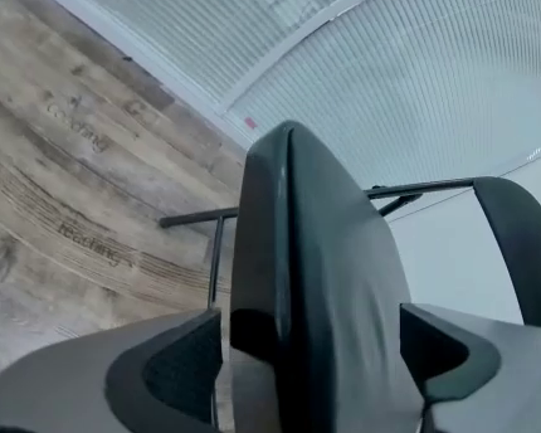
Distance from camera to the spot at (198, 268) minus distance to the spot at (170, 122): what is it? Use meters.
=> Around -0.083 meters
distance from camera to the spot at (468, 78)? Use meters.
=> Around 0.358 meters
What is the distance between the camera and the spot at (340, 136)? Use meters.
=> Around 0.709 meters
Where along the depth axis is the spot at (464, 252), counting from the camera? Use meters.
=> Around 0.716 meters
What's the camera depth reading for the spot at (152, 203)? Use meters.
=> Around 0.474 meters
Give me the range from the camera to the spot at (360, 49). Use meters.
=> Around 0.436 meters
